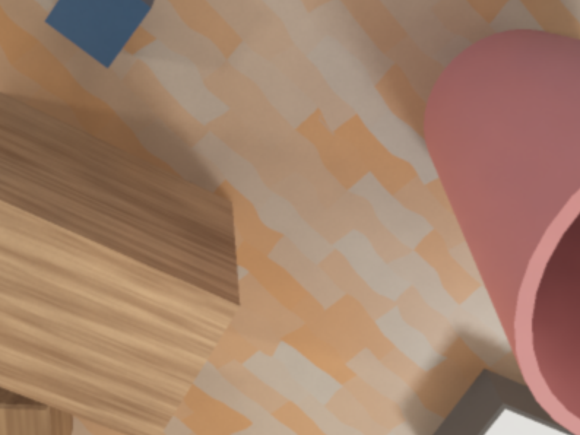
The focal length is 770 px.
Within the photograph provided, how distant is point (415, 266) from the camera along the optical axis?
0.834 feet

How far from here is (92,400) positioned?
18.9cm

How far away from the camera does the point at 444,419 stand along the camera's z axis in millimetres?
280

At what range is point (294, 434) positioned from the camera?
278 mm

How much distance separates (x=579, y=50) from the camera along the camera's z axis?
181 mm

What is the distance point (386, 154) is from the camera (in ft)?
0.778

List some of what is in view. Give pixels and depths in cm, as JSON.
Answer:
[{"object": "block", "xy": [65, 272], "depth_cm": 17.3}]

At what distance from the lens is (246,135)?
9.06 inches

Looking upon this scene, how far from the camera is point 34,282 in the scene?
174 millimetres
